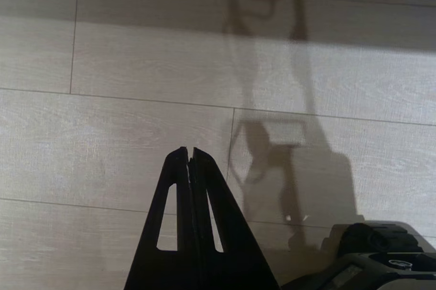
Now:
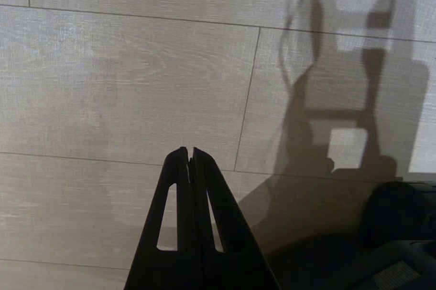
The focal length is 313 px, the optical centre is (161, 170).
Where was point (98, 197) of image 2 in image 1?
[107, 241]
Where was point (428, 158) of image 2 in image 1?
[380, 207]
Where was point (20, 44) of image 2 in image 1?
[60, 118]
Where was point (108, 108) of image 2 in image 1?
[121, 166]
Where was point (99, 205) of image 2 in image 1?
[108, 249]
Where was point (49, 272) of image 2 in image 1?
out of view
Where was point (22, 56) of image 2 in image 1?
[60, 126]
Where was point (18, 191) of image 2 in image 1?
[40, 235]
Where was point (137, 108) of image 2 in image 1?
[144, 165]
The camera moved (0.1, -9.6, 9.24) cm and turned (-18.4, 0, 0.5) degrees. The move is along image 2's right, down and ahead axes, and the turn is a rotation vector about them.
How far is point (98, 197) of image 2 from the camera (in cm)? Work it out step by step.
Same point in image 1: (107, 241)
Lens distortion: small
Corrected for the turn = (107, 241) rotated by (18.4, 0, -0.5) degrees = (108, 140)
Disparity in y = 140 - 197 = -57 px
Pixels from centre = 140 - 170 = -30 px
Depth = (focal length * move down - pixels from centre * move ahead) / disparity = (313 * (-9.6) - (-30) * 9.24) / (-57) = (-3004.8 - (-277.2)) / (-57) = -2727.6 / (-57) = 47.9 cm
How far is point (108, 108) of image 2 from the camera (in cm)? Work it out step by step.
Same point in image 1: (121, 166)
Lens distortion: small
Corrected for the turn = (121, 166) rotated by (18.4, 0, -0.5) degrees = (118, 62)
Disparity in y = 62 - 108 = -46 px
Pixels from centre = 62 - 170 = -108 px
Depth = (focal length * move down - pixels from centre * move ahead) / disparity = (313 * (-9.6) - (-108) * 9.24) / (-46) = (-3004.8 - (-997.92)) / (-46) = -2006.88 / (-46) = 43.6 cm
